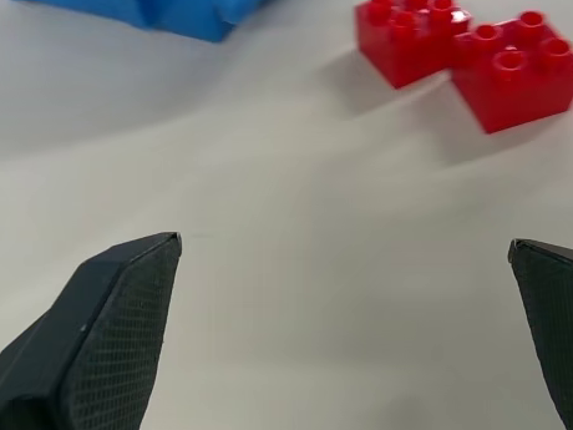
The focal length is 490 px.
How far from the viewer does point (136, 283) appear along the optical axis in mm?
78

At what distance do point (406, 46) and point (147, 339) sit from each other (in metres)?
0.15

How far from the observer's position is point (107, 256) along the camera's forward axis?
0.263ft

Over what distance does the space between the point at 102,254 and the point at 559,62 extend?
14.9cm

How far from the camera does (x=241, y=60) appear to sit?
0.748 ft

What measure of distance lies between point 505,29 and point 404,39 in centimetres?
3.5

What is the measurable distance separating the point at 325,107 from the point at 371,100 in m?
0.02

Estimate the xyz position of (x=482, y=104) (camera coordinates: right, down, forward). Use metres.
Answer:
(0.070, -0.040, 0.172)

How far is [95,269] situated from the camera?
0.07 meters

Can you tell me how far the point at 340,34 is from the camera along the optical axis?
8.70 inches

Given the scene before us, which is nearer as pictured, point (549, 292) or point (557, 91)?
point (549, 292)

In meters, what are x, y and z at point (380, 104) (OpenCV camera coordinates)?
(0.037, -0.044, 0.194)

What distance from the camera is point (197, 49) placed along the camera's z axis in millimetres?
241

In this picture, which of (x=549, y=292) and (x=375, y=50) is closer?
(x=549, y=292)

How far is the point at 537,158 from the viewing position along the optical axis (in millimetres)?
164

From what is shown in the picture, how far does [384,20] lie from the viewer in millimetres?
191

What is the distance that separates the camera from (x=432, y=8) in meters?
0.18

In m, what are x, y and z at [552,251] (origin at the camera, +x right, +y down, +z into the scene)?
(0.048, 0.007, 0.086)

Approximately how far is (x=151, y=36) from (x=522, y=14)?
0.18m

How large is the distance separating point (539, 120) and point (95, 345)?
0.550 feet

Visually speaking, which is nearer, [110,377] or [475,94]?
[110,377]
